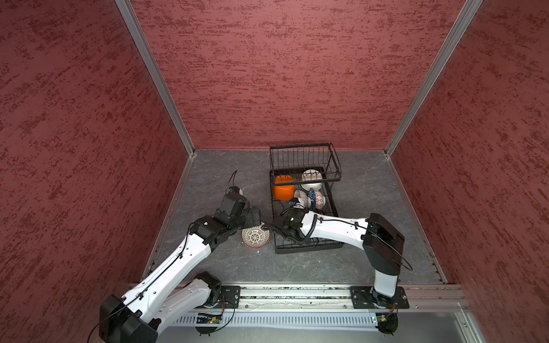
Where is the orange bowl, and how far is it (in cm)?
(284, 192), 97.2 cm
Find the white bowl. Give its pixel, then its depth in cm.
(316, 186), 101.1 cm
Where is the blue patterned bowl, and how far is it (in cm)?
(317, 199), 89.3 cm
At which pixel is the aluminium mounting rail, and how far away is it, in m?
(255, 297), 0.764 m
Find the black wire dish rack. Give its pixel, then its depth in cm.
(299, 175), 109.0 cm
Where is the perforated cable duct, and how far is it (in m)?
(184, 319), 0.712 m
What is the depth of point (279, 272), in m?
0.811
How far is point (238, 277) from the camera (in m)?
0.799
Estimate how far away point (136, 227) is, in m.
0.804
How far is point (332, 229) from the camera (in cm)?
53.2
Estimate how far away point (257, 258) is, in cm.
84.3
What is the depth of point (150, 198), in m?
0.894
